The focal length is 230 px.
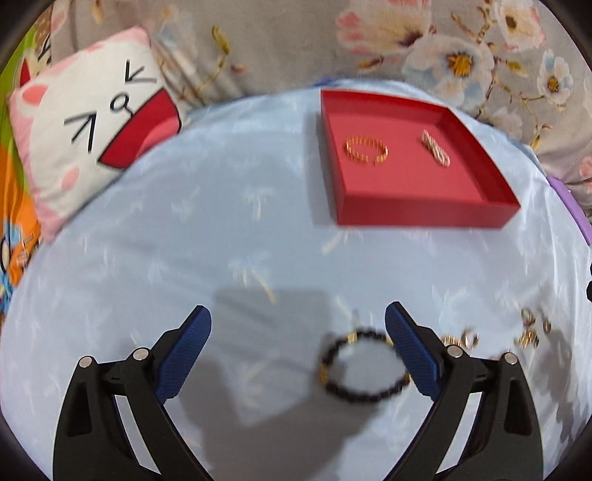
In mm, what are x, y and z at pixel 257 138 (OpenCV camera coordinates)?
(-59, -155, 322)

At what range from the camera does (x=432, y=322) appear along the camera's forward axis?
15.5 cm

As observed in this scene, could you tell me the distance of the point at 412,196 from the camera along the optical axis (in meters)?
0.178

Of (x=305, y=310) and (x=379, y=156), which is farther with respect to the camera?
(x=379, y=156)

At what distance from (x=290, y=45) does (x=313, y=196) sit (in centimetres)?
32.5

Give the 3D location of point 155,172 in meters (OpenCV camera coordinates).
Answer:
(-0.217, -0.104, 0.293)

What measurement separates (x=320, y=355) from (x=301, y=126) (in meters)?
0.331

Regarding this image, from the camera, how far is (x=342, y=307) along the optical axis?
168 millimetres

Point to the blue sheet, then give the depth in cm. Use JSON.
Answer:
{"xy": [259, 370], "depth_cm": 13.8}

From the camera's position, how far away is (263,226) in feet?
0.730

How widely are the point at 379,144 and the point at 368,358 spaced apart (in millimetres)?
273

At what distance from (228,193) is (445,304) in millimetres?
256

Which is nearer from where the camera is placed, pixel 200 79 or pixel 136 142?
pixel 136 142

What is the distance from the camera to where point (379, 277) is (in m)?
0.184

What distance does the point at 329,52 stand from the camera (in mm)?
320

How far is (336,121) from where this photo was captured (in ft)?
1.076

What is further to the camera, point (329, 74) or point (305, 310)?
point (329, 74)

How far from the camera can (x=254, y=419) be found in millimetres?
115
